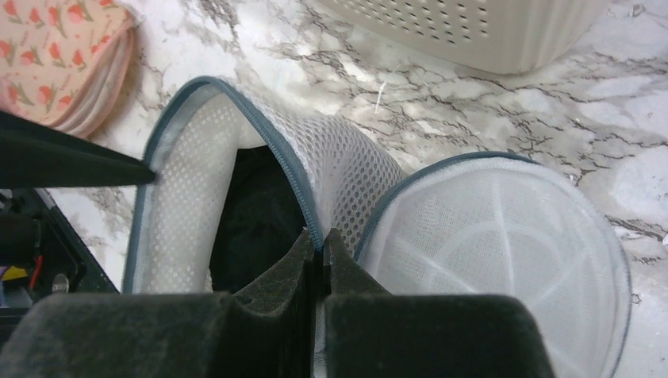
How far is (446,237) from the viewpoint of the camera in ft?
0.591

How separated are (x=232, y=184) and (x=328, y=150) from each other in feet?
0.258

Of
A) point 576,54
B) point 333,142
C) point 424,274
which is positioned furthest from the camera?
point 576,54

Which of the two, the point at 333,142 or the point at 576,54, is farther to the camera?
the point at 576,54

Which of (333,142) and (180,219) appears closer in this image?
(333,142)

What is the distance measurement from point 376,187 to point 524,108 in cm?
12.0

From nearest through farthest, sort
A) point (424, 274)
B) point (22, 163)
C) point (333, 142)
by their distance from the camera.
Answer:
point (22, 163) < point (333, 142) < point (424, 274)

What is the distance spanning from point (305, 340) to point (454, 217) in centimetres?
12.3

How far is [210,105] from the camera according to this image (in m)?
0.180

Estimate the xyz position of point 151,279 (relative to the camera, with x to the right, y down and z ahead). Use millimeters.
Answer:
(-103, 51, 193)

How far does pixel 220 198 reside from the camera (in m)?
0.195

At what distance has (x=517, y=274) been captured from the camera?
0.594 feet

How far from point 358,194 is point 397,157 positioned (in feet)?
0.310

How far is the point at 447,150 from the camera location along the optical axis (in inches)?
9.23

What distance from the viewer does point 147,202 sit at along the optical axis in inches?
7.36

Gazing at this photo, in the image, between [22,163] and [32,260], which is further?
[32,260]

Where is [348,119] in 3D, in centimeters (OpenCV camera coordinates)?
(1.2, -5.4, 26.9)

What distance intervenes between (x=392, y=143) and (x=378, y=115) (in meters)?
0.025

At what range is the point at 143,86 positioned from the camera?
14.94 inches

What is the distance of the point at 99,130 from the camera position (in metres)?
0.404

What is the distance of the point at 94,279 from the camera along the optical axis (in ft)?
1.229

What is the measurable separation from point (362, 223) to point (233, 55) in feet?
0.798

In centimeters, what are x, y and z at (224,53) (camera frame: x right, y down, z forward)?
(-10.7, -13.1, 33.5)
